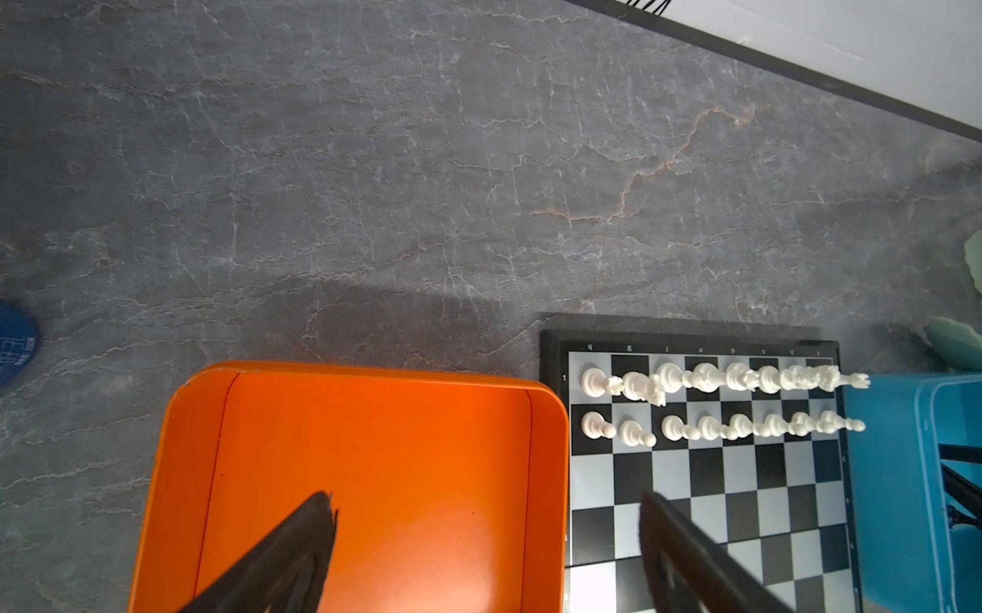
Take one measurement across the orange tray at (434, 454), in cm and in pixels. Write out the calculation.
True size ≈ 18.3 cm
Edges: (150, 487), (566, 487)
Apparent size = 566 − 150 = 416 px
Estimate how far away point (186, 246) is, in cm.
19.6
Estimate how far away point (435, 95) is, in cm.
24.5
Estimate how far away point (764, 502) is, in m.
0.263
